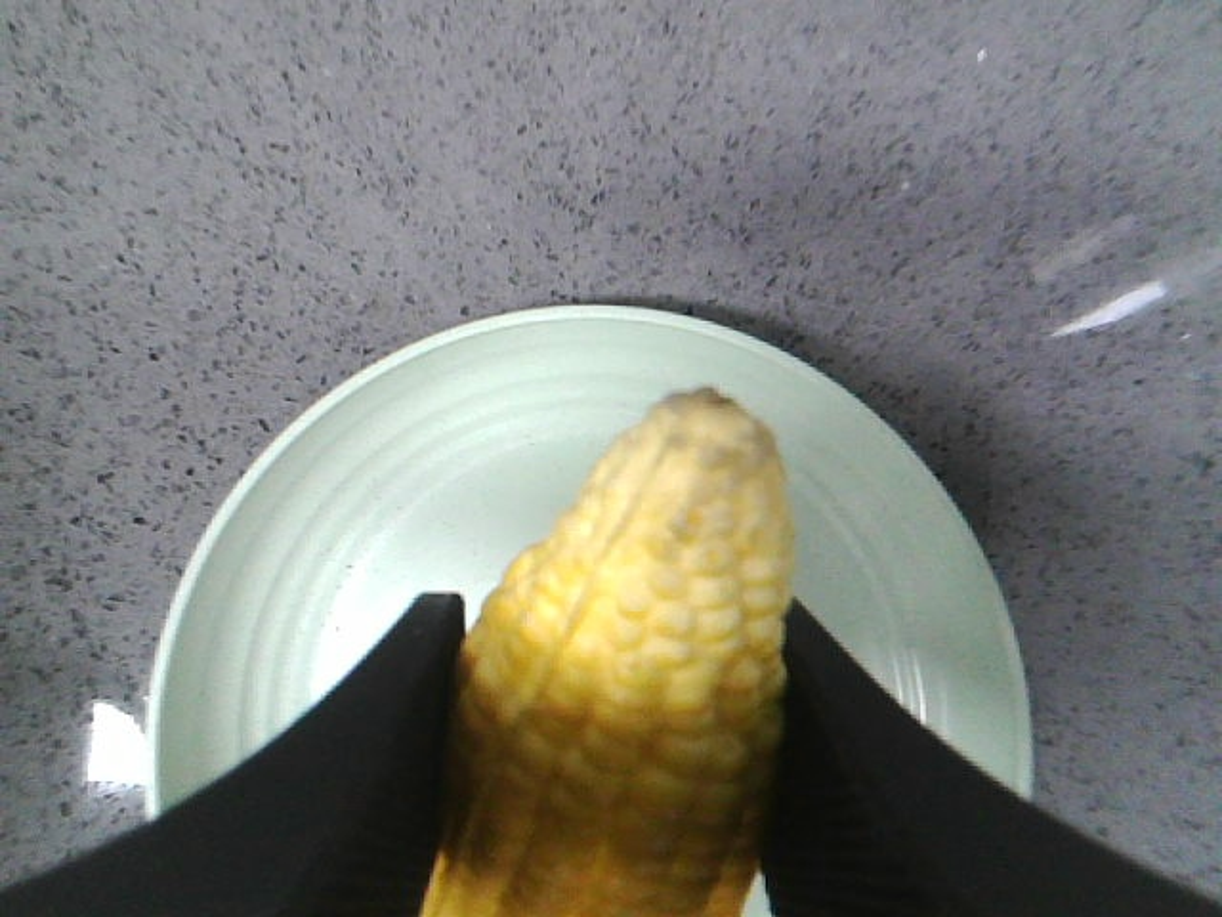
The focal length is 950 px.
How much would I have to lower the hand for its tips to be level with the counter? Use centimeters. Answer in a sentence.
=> The tips are 12.8 centimeters up.
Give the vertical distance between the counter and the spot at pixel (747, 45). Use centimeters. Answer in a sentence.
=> Its height is 0.0 centimeters.
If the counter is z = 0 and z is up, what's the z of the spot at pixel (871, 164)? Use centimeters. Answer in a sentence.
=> Its height is 0.0 centimeters.
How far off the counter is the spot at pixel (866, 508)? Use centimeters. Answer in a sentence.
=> It's 2.3 centimeters up.
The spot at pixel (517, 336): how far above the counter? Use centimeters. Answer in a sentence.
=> Its height is 2.6 centimeters.
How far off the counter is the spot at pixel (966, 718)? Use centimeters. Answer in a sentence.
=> It's 2.5 centimeters up.
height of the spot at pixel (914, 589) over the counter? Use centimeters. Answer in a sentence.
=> It's 2.3 centimeters up.
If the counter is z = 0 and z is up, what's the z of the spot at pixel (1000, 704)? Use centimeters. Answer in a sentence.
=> Its height is 2.8 centimeters.
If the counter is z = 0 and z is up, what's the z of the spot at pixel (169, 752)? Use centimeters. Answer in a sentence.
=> Its height is 2.7 centimeters.
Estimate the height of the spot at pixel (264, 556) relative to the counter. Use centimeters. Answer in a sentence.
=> It's 1.8 centimeters up.
